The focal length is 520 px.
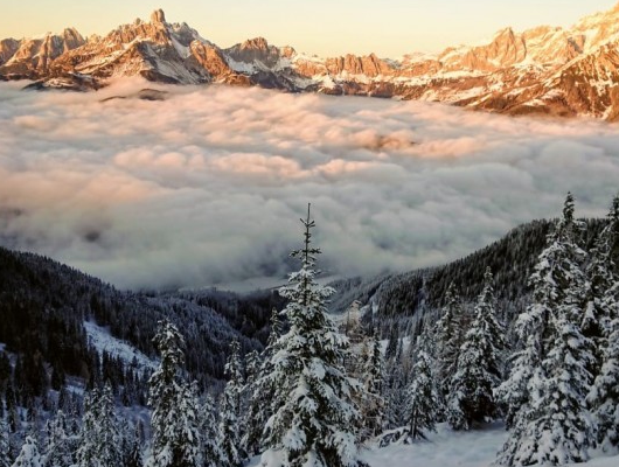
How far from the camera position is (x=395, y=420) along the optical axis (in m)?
68.5

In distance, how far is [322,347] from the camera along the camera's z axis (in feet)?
63.6

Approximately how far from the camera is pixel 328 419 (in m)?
19.1

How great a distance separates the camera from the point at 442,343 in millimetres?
48814

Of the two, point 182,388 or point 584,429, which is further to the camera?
point 182,388

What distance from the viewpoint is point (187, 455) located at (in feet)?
94.5

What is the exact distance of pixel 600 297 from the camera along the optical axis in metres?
28.2

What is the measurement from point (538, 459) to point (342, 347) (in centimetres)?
1148

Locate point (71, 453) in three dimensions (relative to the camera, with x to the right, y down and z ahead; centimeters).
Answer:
(-2903, 2693, 6349)

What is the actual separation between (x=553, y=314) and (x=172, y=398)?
68.8ft

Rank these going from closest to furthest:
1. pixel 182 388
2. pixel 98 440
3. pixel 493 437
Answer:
pixel 182 388, pixel 493 437, pixel 98 440

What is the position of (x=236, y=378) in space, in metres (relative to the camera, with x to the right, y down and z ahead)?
(-7.52, 15.00, 53.46)

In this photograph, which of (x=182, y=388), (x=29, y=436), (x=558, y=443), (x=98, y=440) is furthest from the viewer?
(x=98, y=440)

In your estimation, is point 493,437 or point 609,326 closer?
point 609,326

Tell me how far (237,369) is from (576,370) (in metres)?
35.9

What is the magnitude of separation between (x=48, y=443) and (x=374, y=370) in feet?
131

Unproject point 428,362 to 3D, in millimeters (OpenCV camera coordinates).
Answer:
(9738, 10626, 42576)

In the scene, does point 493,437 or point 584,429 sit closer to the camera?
point 584,429

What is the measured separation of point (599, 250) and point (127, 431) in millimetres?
71358

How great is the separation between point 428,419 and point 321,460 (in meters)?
25.7

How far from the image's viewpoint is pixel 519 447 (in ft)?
84.3

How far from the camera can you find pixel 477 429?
41.6 meters

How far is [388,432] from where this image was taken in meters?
44.5
